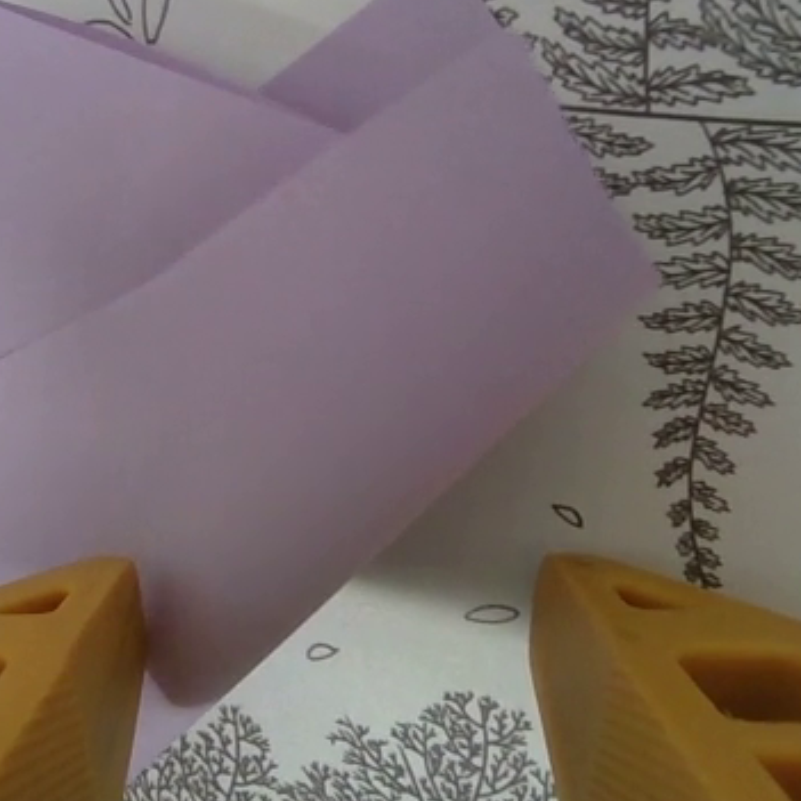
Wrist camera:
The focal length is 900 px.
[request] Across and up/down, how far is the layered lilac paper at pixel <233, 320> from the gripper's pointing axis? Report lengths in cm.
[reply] The sideways and vertical offset from the gripper's axis to the layered lilac paper at pixel <233, 320> is 1.1 cm to the left and 2.8 cm up.
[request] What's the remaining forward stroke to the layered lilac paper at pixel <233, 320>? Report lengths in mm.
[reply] Approximately 10 mm.
